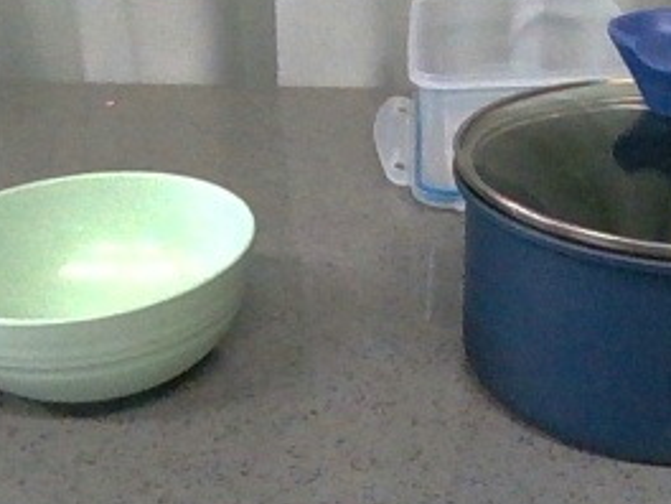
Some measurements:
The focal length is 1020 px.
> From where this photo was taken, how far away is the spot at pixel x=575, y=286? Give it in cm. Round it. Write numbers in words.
thirty-three centimetres
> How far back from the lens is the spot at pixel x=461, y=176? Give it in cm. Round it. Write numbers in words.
thirty-eight centimetres
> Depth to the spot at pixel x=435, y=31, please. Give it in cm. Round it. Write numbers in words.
seventy-four centimetres
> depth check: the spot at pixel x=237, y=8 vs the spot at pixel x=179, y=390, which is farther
the spot at pixel x=237, y=8
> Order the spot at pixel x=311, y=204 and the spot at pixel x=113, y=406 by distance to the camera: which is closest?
the spot at pixel x=113, y=406
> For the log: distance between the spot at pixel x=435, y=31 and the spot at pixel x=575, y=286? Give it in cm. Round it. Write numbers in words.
forty-four centimetres
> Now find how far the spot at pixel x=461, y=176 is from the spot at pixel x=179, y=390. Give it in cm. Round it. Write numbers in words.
fourteen centimetres
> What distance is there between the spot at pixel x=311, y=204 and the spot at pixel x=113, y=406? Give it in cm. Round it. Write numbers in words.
twenty-one centimetres
